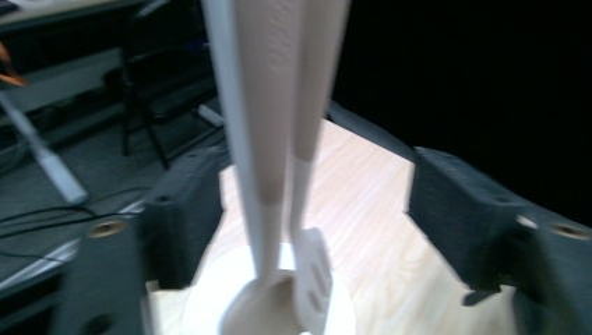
Compute the depth of the surface at (119, 101) in camera coordinates. [feet]
Answer: around 6.1 ft
Compute the depth of the surface at (71, 123) in camera coordinates. [feet]
Answer: around 5.5 ft
Compute the depth of the surface at (203, 34) in camera coordinates. [feet]
Answer: around 3.6 ft
Compute the depth of the surface at (356, 116) in camera coordinates. [feet]
Answer: around 5.4 ft
Compute the depth of the surface at (187, 73) in camera coordinates. [feet]
Answer: around 4.1 ft
Compute the depth of the surface at (119, 189) in camera coordinates. [feet]
Answer: around 4.5 ft
